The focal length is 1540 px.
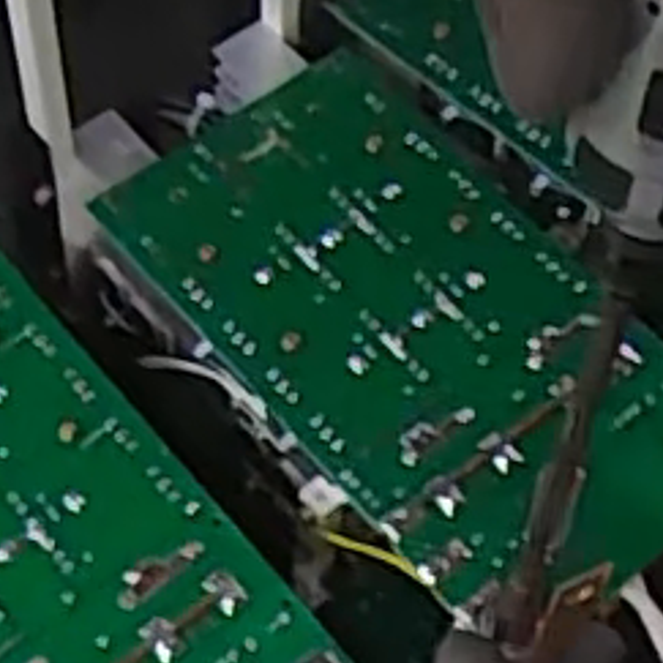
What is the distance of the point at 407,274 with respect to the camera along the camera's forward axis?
54.9 cm

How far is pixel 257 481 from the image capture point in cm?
58.5

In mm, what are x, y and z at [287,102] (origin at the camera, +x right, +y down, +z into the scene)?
(-17, -88, 591)

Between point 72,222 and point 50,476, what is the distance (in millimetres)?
136

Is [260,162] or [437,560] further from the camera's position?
[260,162]

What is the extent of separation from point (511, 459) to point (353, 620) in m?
0.110

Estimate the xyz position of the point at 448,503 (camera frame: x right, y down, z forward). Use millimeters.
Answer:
(38, 56, 503)

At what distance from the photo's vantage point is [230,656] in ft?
1.555

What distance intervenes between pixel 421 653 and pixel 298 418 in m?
0.120

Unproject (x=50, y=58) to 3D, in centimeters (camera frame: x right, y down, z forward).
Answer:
(-9.8, -9.5, 53.3)

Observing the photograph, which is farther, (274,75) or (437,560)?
(274,75)

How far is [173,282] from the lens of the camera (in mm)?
543

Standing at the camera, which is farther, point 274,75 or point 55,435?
point 274,75

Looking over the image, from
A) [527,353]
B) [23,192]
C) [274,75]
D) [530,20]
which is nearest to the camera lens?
[530,20]

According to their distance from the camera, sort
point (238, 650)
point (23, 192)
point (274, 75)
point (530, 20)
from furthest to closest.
point (23, 192), point (274, 75), point (238, 650), point (530, 20)

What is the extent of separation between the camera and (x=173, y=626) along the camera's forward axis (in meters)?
0.477

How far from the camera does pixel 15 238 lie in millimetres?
701

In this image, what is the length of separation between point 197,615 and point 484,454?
0.358 ft

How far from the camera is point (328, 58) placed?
1.976ft

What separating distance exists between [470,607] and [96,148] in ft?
0.736

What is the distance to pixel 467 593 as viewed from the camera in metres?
0.489

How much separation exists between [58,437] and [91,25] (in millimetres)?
314

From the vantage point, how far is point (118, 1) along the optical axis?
0.769 meters
